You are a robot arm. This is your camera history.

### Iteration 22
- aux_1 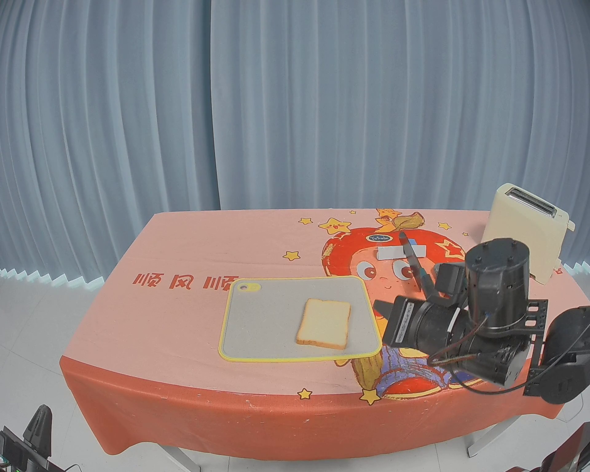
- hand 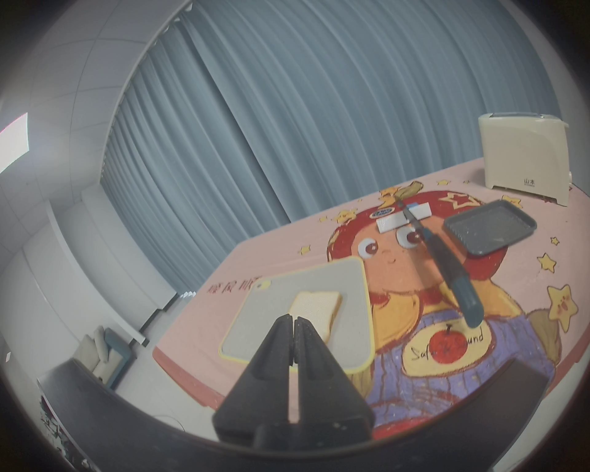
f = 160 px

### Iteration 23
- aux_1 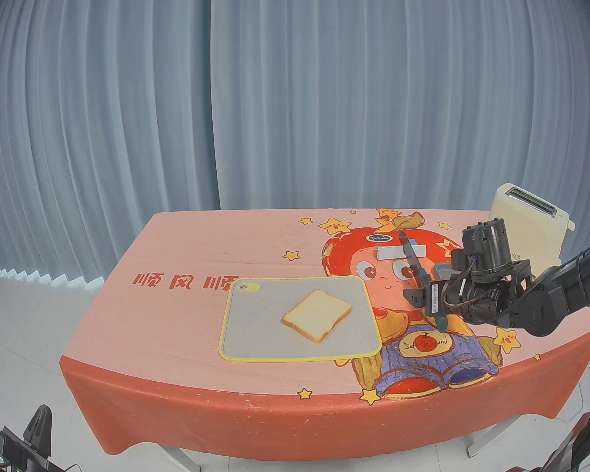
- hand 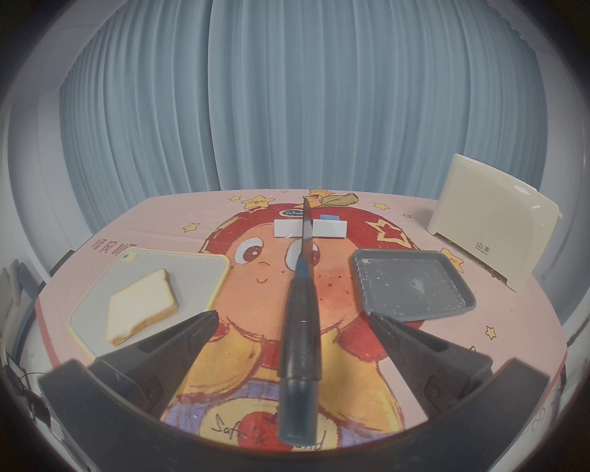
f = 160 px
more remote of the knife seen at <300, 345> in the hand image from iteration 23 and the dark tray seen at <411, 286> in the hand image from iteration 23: the dark tray
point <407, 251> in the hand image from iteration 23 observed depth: 7.9 inches
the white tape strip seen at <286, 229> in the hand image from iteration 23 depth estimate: 10.0 inches
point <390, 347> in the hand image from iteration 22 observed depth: 5.2 inches
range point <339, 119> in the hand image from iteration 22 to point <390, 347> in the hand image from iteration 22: 40.6 inches
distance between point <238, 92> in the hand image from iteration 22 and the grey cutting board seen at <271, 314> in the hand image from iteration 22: 48.8 inches
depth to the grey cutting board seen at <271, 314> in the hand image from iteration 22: 10.3 inches
